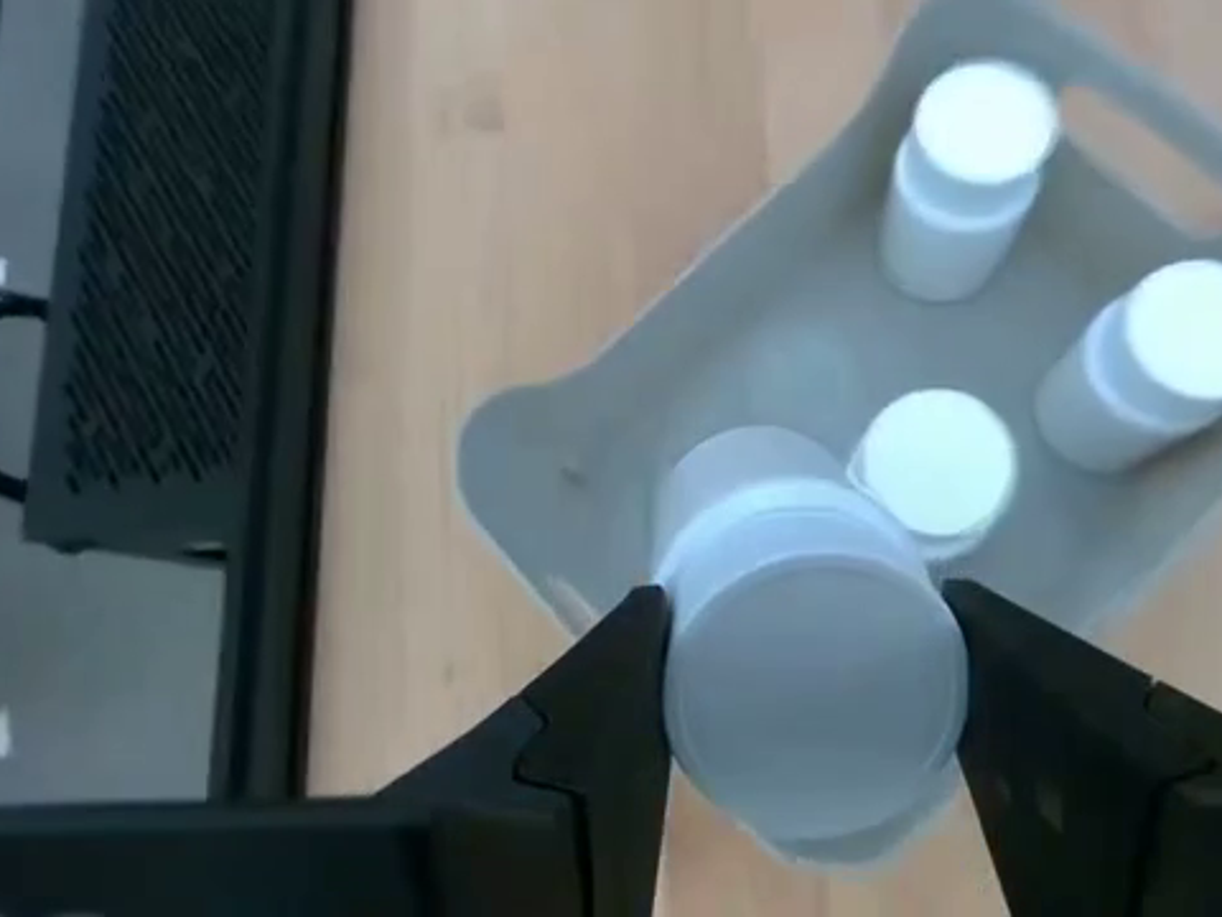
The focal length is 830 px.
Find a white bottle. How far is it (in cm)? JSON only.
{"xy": [983, 131], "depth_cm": 20.9}
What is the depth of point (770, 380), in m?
0.275
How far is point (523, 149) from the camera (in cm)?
30.4
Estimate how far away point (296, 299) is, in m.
0.279
